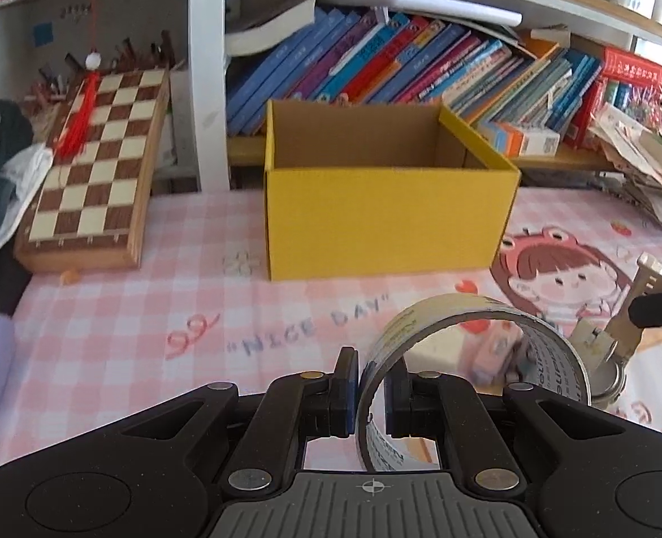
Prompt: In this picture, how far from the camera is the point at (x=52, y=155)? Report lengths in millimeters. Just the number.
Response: 409

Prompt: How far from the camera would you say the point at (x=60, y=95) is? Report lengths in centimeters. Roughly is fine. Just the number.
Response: 56

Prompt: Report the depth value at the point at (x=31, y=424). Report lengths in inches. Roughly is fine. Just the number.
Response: 10

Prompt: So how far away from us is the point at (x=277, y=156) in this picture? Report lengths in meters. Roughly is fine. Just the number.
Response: 0.55

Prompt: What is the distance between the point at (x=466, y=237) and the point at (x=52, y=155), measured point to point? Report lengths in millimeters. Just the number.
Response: 479

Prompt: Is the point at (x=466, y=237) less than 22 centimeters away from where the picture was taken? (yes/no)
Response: No.

